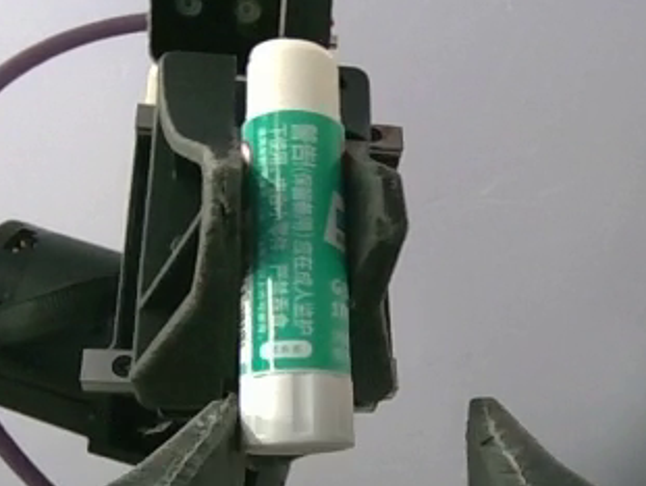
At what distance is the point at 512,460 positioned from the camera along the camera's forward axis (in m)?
0.107

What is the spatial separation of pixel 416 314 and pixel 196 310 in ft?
1.722

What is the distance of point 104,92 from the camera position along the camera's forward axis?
63.5cm

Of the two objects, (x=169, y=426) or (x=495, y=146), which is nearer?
(x=169, y=426)

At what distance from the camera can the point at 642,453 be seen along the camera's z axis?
0.667 m

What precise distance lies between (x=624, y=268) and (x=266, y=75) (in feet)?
1.865

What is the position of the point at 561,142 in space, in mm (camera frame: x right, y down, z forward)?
(193, -81, 652)

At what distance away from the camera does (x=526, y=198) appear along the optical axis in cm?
65.7

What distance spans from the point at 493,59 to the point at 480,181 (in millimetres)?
97

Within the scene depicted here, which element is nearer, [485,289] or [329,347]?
[329,347]

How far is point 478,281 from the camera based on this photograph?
0.665 m

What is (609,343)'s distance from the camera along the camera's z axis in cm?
66.2

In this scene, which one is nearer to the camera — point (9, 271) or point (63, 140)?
point (9, 271)

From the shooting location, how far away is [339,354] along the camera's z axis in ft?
0.450

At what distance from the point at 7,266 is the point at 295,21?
128mm

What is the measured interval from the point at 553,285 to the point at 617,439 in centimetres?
14.6

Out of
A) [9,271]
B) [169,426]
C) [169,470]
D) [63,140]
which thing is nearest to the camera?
[169,470]

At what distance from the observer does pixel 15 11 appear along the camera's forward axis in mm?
648

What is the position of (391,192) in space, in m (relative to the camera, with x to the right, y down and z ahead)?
(0.012, -0.009, 0.139)

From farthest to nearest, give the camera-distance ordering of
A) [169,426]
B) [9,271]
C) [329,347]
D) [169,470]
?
1. [169,426]
2. [9,271]
3. [329,347]
4. [169,470]

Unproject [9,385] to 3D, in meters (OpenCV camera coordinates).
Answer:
(-0.113, 0.052, 0.301)

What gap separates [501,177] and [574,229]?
0.242 feet

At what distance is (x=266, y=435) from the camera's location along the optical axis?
13.2cm
